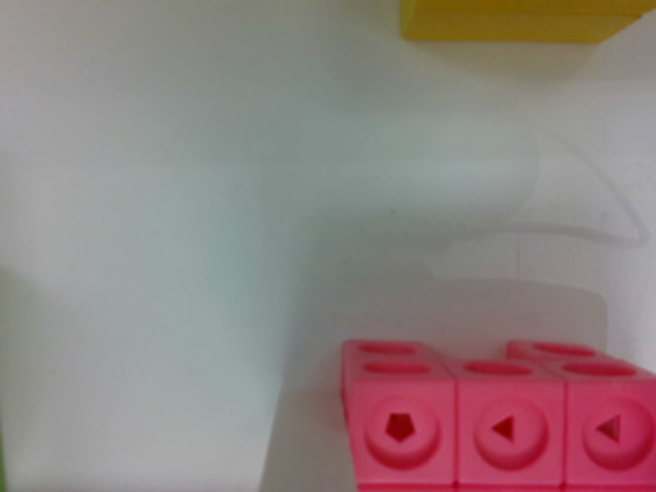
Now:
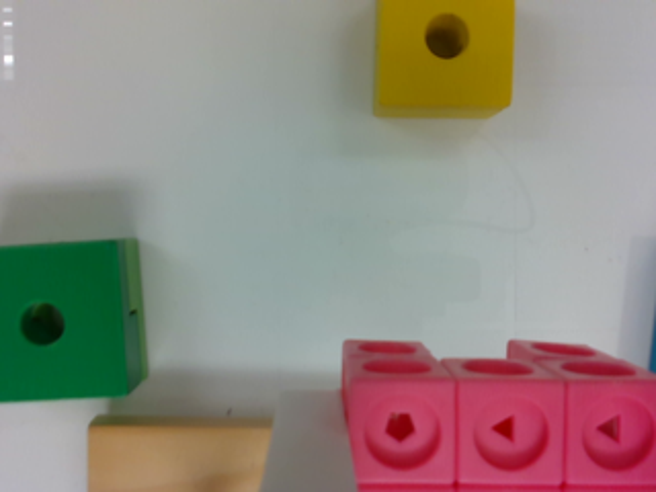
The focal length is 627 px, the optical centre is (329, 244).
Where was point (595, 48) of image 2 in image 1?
out of view
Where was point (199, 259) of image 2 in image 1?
[105, 294]
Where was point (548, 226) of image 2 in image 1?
out of view
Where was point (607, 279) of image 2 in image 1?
out of view
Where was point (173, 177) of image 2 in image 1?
[53, 146]
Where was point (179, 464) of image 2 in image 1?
out of view
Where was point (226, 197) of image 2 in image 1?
[151, 182]
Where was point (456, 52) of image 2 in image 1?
out of view
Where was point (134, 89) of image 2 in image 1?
out of view
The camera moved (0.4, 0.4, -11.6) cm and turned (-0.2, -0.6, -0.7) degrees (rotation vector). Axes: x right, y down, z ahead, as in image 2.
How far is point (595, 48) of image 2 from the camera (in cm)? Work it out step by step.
Match in image 1: out of view, so can't triangulate
Estimated depth ≈ 26.3 cm
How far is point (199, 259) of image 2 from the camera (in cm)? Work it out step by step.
Match in image 1: (105, 294)
Lens distortion: small
With the camera's turn undone = (105, 294) rotated by (0.2, 0.6, 0.7) degrees = (112, 289)
Shift in x = 112 − 199 = -87 px
Pixels from centre = 112 − 329 = -217 px
Depth = (focal length × move right − pixels from centre × move ahead) / shift = (627 × 0.4 − (-217) × (-11.6)) / (-87) = (250.8 − 2517.2) / (-87) = -2266.4 / (-87) = 26.1 cm
